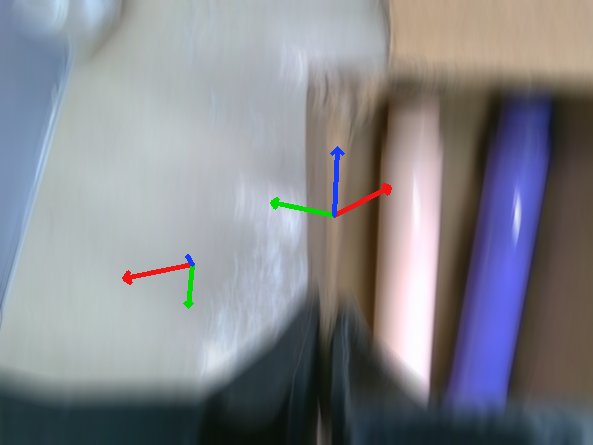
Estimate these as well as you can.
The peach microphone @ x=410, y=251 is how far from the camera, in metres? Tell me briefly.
0.221 m, roughly.
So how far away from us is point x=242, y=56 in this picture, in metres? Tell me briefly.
Point x=242, y=56 sits about 0.332 m away.
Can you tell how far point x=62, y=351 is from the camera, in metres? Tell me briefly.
Maybe 0.341 m.
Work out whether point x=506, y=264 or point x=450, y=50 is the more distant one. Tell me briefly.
Point x=506, y=264 is deeper.
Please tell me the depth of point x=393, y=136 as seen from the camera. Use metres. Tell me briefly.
0.216 m or so.
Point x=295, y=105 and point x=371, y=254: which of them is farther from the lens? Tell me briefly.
Point x=295, y=105 is the farther one.
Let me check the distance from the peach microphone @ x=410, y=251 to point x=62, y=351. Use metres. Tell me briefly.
The distance is about 0.268 m.
